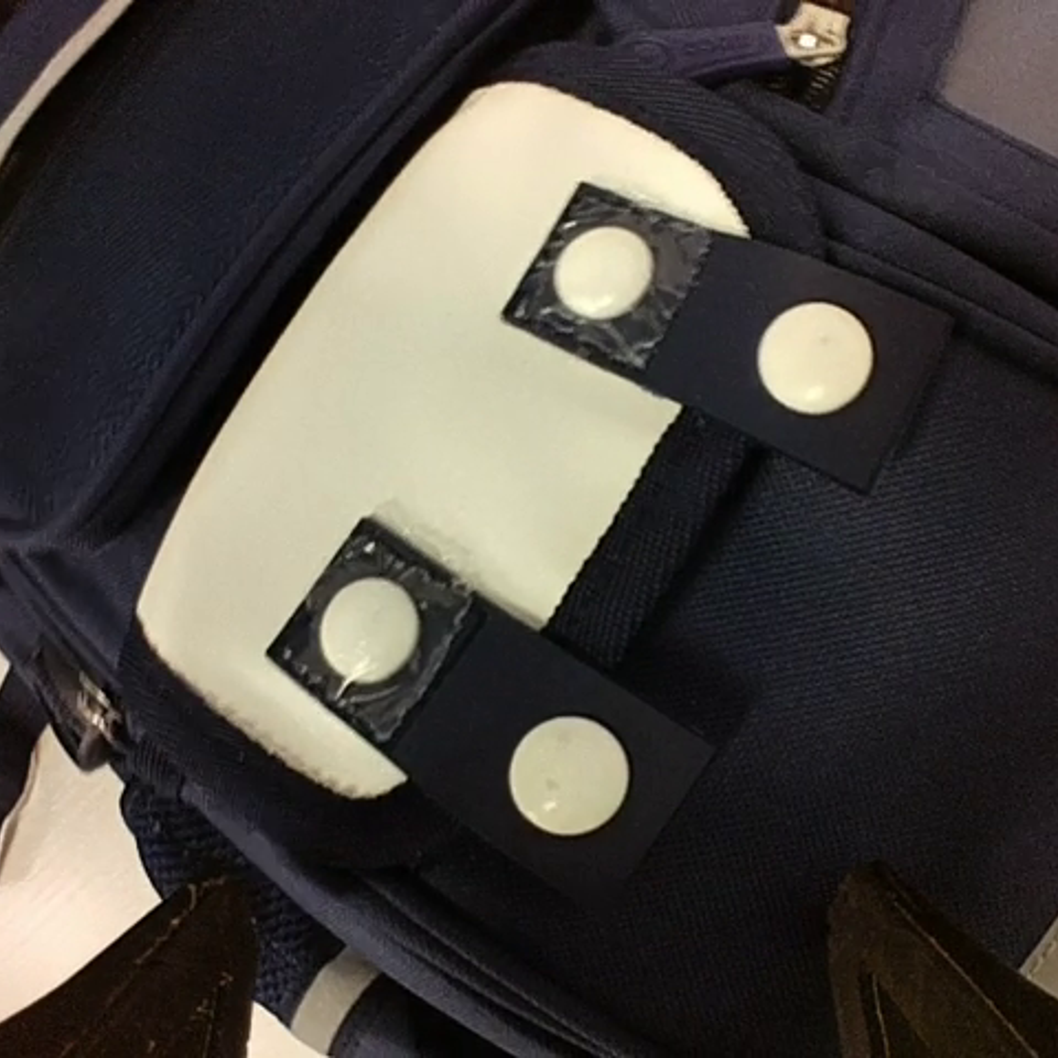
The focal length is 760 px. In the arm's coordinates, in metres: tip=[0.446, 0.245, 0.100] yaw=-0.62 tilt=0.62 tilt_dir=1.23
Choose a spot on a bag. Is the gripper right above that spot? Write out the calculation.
Bag: at (587, 479)
Spot straight below the gripper: (571, 898)
Offset right in the image ≈ 0.004 m
Offset up in the image ≈ 0.058 m
Image right, in the arm's axes = (cos(yaw), sin(yaw)) = (cos(-0.62), sin(-0.62)) = (0.814, -0.581)
Image up, in the arm's axes = (-sin(yaw), cos(yaw)) = (0.581, 0.814)
Move = offset right · image right + offset up · image up = 0.004 · (0.814, -0.581) + 0.058 · (0.581, 0.814) = (0.037, 0.045) m
Target = tip + move = (0.446, 0.245) + (0.037, 0.045) = (0.483, 0.290) m
Distance to move = √(0.037² + 0.045²) = 0.058 m
Lined up (within 0.02 m)? 0.058 ≥ 0.02, so no
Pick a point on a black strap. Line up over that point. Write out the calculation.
Black strap: at (18, 721)
Spot straight below the gripper: (571, 898)
Offset right in the image ≈ -0.228 m
Offset up in the image ≈ -0.002 m
Image right, in the arm's axes = (cos(yaw), sin(yaw)) = (cos(-0.62), sin(-0.62)) = (0.814, -0.581)
Image up, in the arm's axes = (-sin(yaw), cos(yaw)) = (0.581, 0.814)
Move = offset right · image right + offset up · image up = -0.228 · (0.814, -0.581) + (-0.002) · (0.581, 0.814) = (-0.187, 0.131) m
Target = tip + move = (0.446, 0.245) + (-0.187, 0.131) = (0.259, 0.376) m
Distance to move = √((-0.187)² + 0.131²) = 0.228 m
Lined up to begin with (within 0.02 m)? 0.228 ≥ 0.02, so no
